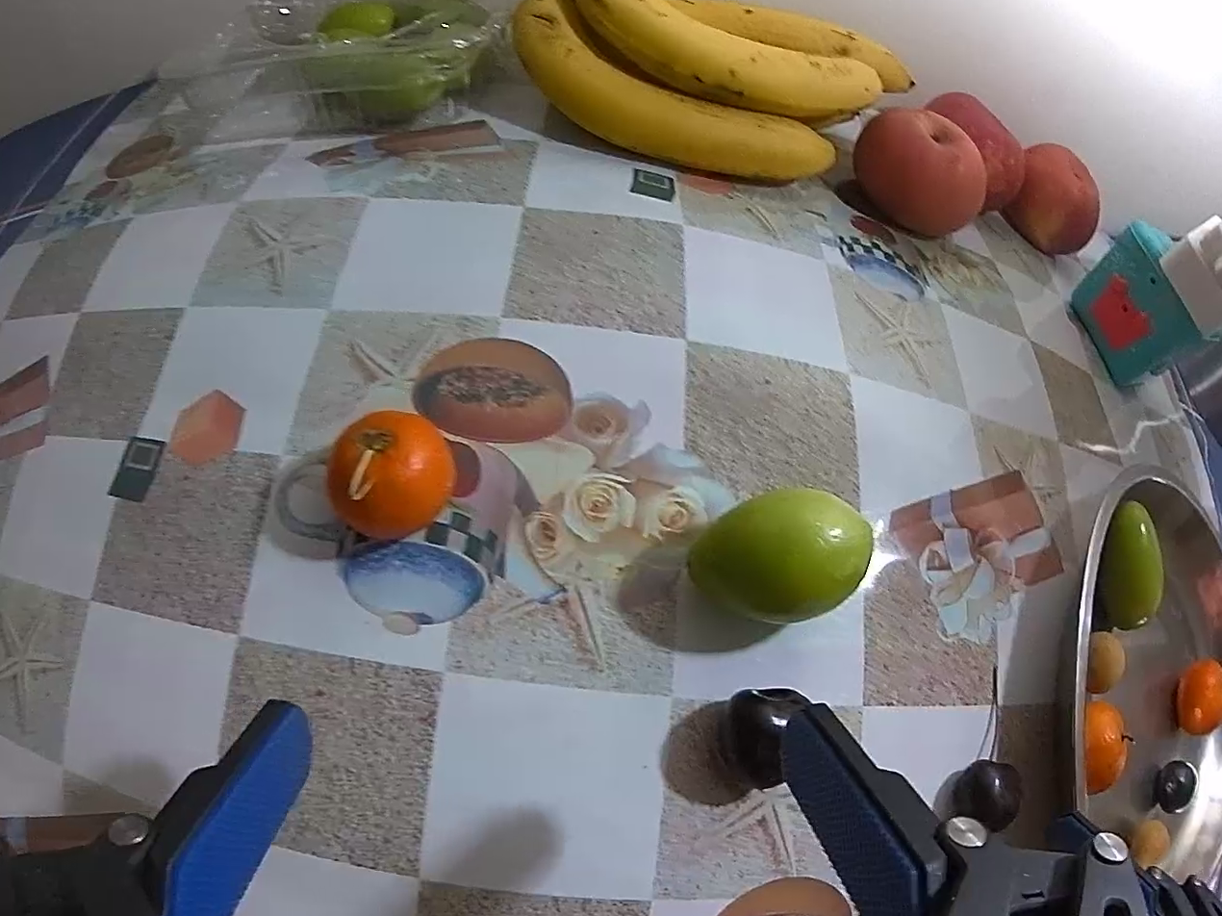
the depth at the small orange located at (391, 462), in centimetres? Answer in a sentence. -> The small orange located at (391, 462) is at a depth of 15.3 centimetres.
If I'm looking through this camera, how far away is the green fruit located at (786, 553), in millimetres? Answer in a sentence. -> Along the camera's viewing axis, the green fruit located at (786, 553) is 147 millimetres out.
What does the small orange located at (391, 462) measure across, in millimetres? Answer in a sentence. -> For the small orange located at (391, 462), the width is 36 millimetres.
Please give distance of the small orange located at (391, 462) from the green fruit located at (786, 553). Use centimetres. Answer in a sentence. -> Between the small orange located at (391, 462) and the green fruit located at (786, 553), the distance is 10.7 centimetres.
